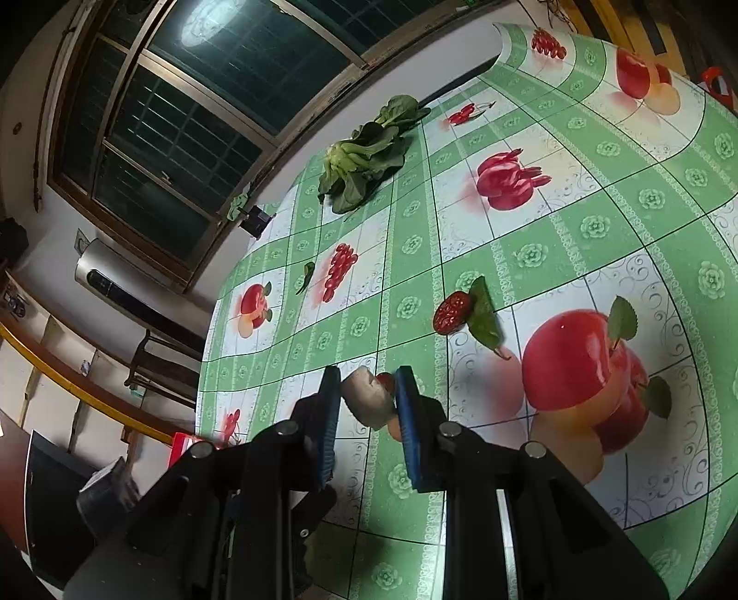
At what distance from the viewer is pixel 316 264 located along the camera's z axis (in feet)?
1.304

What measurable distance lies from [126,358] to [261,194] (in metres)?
1.502

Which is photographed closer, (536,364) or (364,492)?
(536,364)

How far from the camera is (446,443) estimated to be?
0.235ft

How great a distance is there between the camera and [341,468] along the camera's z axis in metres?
0.180

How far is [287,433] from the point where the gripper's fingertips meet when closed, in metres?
0.059

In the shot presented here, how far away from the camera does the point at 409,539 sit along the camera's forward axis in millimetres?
118

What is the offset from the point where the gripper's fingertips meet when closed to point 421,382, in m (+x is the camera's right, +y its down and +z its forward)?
(0.034, 0.013, 0.045)

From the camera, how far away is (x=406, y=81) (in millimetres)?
893

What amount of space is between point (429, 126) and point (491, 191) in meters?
0.253

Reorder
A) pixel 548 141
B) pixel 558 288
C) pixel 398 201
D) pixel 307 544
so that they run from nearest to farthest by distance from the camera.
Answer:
pixel 558 288 < pixel 307 544 < pixel 548 141 < pixel 398 201

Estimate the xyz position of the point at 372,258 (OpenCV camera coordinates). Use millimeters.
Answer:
(7, -47, 291)

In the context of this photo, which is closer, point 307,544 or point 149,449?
point 307,544

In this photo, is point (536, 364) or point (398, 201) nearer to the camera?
point (536, 364)

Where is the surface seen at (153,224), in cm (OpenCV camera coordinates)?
(-158.3, -59.5, 161.8)

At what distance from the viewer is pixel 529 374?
127 millimetres

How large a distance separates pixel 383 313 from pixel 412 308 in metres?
0.030

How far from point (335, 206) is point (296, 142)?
0.954m

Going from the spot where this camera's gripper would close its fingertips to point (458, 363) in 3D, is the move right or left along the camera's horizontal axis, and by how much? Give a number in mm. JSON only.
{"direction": "right", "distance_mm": 54}

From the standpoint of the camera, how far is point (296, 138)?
1.123m

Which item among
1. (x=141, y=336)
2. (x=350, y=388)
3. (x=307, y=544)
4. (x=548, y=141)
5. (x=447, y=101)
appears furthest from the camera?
(x=141, y=336)

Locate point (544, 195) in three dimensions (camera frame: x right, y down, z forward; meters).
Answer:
(0.133, -0.081, 0.170)

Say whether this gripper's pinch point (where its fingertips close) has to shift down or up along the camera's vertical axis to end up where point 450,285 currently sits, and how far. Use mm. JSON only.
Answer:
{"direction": "up", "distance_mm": 50}

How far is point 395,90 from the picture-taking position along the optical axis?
93.1 centimetres

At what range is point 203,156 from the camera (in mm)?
1355

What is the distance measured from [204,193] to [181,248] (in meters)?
0.535

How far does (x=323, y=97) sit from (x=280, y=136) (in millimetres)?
303
